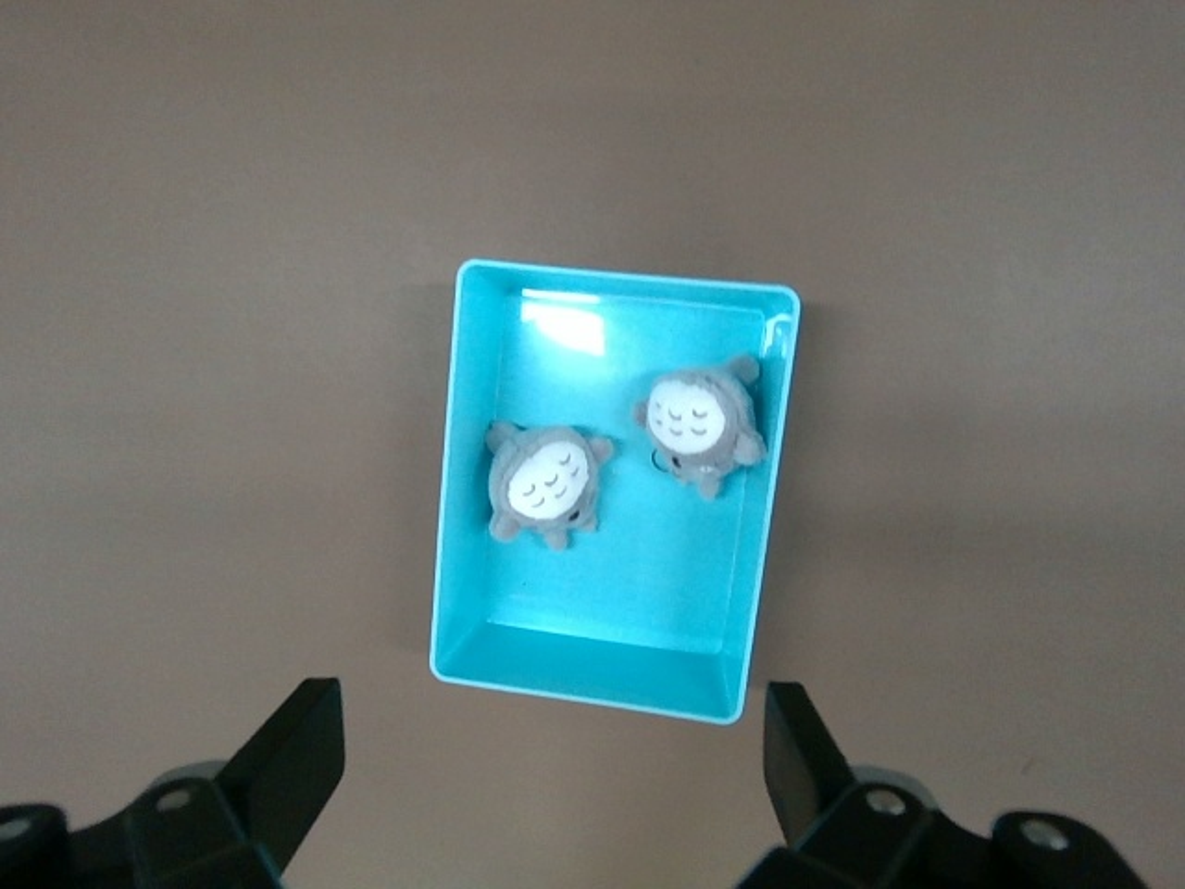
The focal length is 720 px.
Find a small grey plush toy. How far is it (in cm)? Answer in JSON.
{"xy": [545, 473], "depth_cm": 56.0}
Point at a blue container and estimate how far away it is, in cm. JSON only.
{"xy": [636, 619], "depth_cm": 63.7}
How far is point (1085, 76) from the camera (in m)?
0.539
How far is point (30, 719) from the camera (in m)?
0.720
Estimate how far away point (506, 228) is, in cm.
60.2
